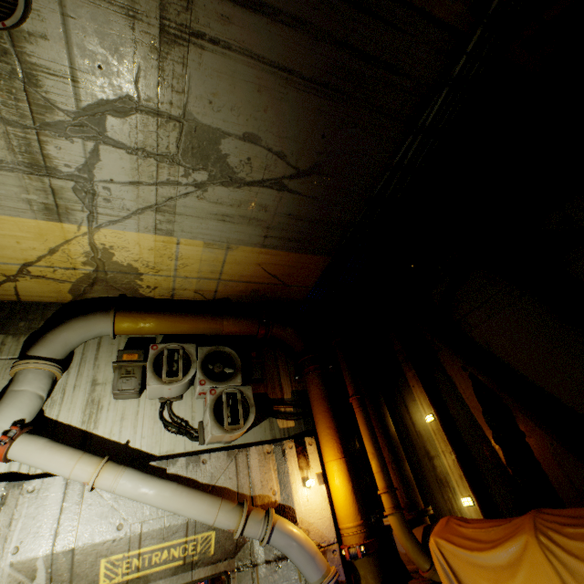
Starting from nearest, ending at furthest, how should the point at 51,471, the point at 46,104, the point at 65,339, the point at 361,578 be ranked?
1. the point at 46,104
2. the point at 51,471
3. the point at 361,578
4. the point at 65,339

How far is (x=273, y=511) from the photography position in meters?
4.38

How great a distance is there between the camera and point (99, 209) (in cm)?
438

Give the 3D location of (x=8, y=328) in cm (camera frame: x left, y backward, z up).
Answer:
(507, -522, -66)

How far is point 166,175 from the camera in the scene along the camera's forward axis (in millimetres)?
4172

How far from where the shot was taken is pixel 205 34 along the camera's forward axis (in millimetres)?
3061

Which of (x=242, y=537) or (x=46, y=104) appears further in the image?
(x=242, y=537)

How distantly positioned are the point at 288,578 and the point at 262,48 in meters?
7.00

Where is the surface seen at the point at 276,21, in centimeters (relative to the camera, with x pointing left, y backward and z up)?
(17, -309, 286)

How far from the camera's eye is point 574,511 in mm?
2939

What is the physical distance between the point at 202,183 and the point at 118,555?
528cm

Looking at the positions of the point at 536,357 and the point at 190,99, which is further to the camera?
the point at 536,357

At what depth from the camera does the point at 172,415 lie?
525cm

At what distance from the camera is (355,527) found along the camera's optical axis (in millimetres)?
4648

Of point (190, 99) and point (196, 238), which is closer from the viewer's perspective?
point (190, 99)

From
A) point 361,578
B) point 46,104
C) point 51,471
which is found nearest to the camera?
point 46,104

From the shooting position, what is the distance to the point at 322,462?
5.72 meters

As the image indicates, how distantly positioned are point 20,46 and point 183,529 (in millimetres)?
6123

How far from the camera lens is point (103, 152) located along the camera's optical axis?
3.77 m

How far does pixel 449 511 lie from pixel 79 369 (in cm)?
714

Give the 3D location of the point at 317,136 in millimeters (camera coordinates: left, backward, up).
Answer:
(-357, -4152, 2212)

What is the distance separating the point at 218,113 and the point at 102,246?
9.79 ft

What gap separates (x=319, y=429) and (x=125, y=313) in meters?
4.28
